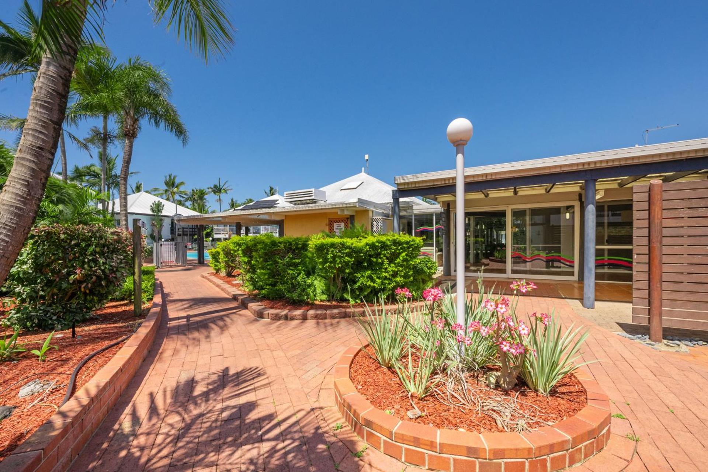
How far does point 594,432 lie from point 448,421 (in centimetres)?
92

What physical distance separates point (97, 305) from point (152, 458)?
456 cm

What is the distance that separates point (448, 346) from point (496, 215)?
8.86 meters

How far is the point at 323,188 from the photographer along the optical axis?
1761cm

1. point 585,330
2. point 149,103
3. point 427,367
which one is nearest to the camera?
point 427,367

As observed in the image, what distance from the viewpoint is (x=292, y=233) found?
44.5 feet

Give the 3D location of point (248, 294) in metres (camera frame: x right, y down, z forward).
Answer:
(-2.55, 1.41, 7.29)

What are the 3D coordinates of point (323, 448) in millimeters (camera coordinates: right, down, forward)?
(-211, 1491, 2115)

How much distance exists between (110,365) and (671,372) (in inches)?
231

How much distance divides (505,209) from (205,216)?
13.8m

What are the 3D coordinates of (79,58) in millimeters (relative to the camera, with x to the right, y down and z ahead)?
(-6218, -4013, 6820)

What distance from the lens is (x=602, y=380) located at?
3.11 meters

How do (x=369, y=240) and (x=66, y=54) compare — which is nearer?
(x=66, y=54)

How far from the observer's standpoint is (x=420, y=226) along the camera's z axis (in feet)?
45.0

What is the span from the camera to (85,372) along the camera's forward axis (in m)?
2.95

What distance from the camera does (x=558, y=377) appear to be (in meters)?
2.43

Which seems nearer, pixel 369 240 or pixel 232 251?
pixel 369 240

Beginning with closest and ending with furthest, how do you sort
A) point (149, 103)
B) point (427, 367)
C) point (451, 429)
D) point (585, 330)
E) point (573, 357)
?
1. point (451, 429)
2. point (427, 367)
3. point (573, 357)
4. point (585, 330)
5. point (149, 103)

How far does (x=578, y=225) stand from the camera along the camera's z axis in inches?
369

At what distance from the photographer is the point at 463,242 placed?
298 centimetres

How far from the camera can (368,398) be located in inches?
97.0

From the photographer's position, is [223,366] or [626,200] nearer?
[223,366]

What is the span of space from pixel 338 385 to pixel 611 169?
669cm
